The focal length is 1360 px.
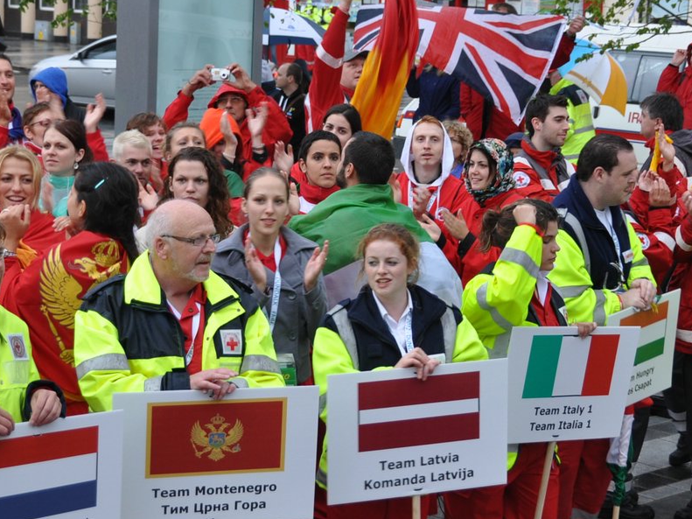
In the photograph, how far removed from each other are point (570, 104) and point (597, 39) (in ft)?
21.6

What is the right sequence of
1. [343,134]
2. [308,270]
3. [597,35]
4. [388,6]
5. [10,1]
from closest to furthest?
[308,270], [343,134], [388,6], [597,35], [10,1]

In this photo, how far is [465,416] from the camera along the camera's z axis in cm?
523

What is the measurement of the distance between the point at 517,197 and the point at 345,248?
166 cm

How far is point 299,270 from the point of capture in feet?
18.7

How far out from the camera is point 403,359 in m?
5.02

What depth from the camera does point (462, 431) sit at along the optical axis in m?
5.23

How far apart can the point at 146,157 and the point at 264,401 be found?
269 cm

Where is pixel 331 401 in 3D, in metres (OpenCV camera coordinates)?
(-0.05, 0.51, 4.94)

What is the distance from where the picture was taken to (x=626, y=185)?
6336 mm

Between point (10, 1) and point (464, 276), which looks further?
point (10, 1)

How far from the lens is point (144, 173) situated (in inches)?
280

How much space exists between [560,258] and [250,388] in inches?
79.7

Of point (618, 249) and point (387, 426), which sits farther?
point (618, 249)

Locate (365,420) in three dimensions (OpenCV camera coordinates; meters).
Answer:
(0.07, 0.59, 5.00)

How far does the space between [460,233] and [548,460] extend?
4.81 feet

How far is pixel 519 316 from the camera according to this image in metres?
5.77

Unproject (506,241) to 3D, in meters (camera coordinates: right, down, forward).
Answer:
(0.70, -0.08, 5.92)

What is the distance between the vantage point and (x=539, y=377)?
5.75m

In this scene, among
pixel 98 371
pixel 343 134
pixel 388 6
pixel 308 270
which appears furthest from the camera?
pixel 388 6

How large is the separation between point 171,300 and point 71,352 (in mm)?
701

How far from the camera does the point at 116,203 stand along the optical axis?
17.2 feet

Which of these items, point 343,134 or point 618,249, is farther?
point 343,134
